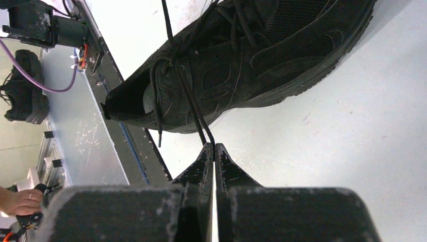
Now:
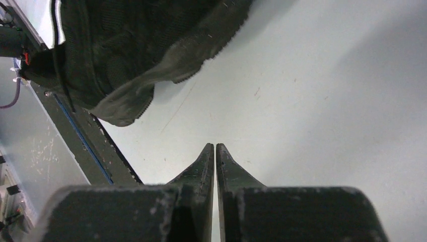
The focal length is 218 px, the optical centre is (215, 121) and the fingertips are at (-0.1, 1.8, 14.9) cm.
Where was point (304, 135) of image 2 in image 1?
[352, 171]
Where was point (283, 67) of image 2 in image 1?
[340, 97]
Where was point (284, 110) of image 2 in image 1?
[334, 141]
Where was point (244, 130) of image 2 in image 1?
[286, 152]
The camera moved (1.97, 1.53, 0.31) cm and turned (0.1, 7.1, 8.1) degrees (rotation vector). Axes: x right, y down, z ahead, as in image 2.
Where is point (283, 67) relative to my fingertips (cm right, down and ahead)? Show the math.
Match in image 1: (340, 97)
Lens distortion: small
Corrected for the turn = (340, 97) rotated by (-0.1, -7.1, -8.1) degrees = (302, 84)
Parallax in x = 302 - 283 = 19 px
Pixels from centre = 302 - 215 = 87 px
Depth = (focal length · move right - pixels from centre · move ahead) / parallax = (218 · 1.97 - 87 · 0.31) / 19 = (429.46 - 26.97) / 19 = 402.49 / 19 = 21.2 cm
Right of the camera = (x - centre x) · depth / focal length = (283 - 215) · 21.2 / 218 = 6.6 cm
Down from the camera = (y - centre y) · depth / focal length = (67 - 121) · 21.2 / 218 = -5.3 cm
Offset = (right, down, depth) - fingertips = (6.6, -5.3, 21.2) - (-0.1, 1.8, 14.9) = (6.7, -7.1, 6.3) cm
Between the fingers? no
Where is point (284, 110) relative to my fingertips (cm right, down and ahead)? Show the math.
Match in image 1: (334, 141)
Lens distortion: small
Corrected for the turn = (334, 141) rotated by (-0.1, -7.1, -8.1) degrees = (303, 126)
Parallax in x = 303 - 284 = 19 px
Pixels from centre = 303 - 215 = 88 px
Depth = (focal length · move right - pixels from centre · move ahead) / parallax = (218 · 1.97 - 88 · 0.31) / 19 = (429.46 - 27.28) / 19 = 402.18 / 19 = 21.2 cm
Right of the camera = (x - centre x) · depth / focal length = (284 - 215) · 21.2 / 218 = 6.7 cm
Down from the camera = (y - centre y) · depth / focal length = (110 - 121) · 21.2 / 218 = -1.1 cm
Offset = (right, down, depth) - fingertips = (6.7, -1.1, 21.2) - (-0.1, 1.8, 14.9) = (6.8, -2.9, 6.3) cm
Between the fingers? no
